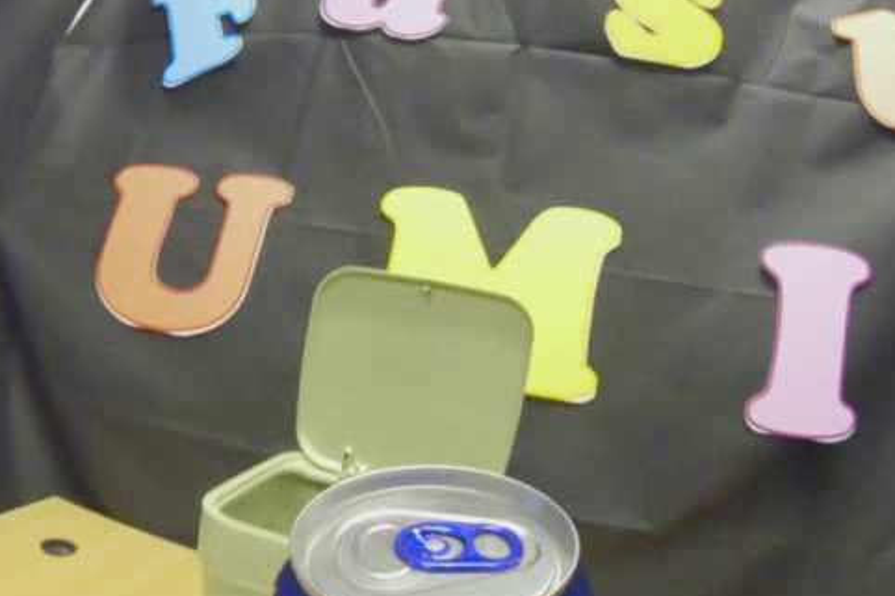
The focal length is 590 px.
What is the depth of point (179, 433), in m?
0.856
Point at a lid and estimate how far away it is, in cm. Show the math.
Location: (418, 344)
Edge pixels: (303, 364), (522, 394)
Size in the image = sqrt((522 - 303)^2 + (394 - 364)^2) = 221 px
True size: about 19.5 cm
Distance from the camera = focal length * true size / size in the image = 590 * 19.5 / 221 = 52.1 cm
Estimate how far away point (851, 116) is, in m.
0.657
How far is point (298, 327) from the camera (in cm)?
86.1
